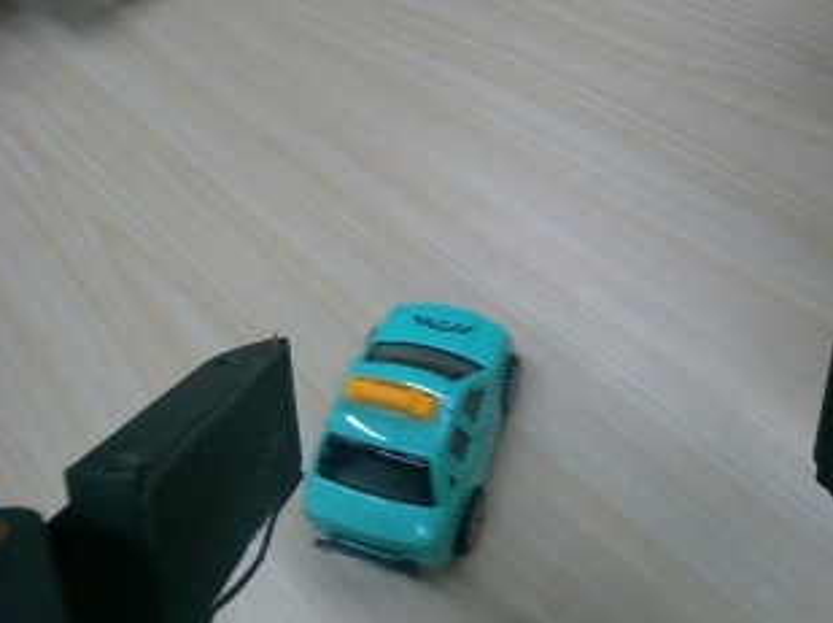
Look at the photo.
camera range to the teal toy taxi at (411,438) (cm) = 12.4
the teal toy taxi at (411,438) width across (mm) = 40
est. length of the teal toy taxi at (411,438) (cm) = 6.4
